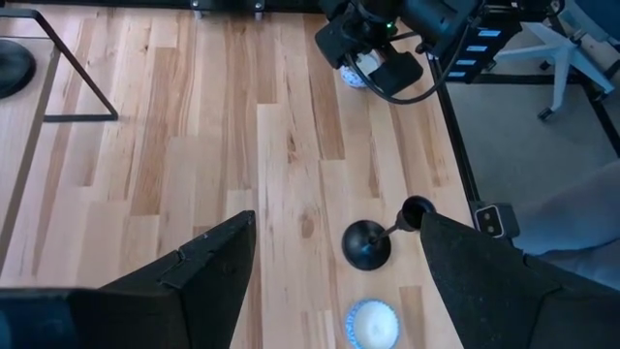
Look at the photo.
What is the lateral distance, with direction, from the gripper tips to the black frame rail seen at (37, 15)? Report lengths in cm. left 28.3
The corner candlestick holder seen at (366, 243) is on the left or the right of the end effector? right
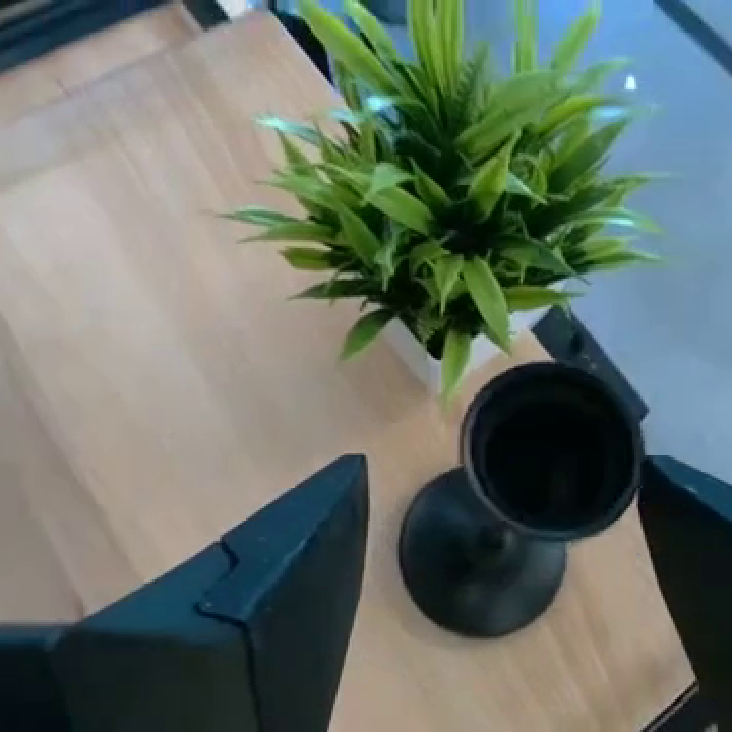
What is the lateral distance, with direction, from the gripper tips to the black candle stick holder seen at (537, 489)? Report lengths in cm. right 0.6
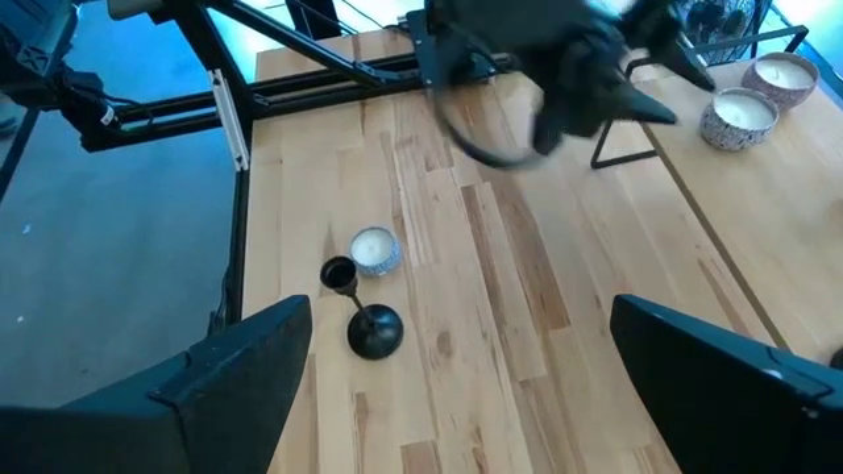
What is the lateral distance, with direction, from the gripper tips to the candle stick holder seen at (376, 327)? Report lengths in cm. left 7.7
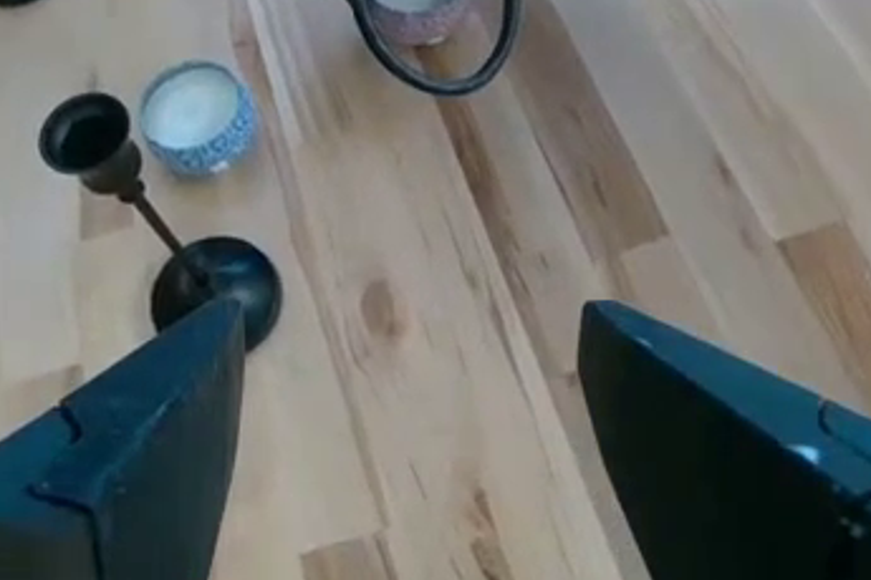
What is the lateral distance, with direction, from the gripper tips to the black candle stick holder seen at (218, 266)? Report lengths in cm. left 8.0
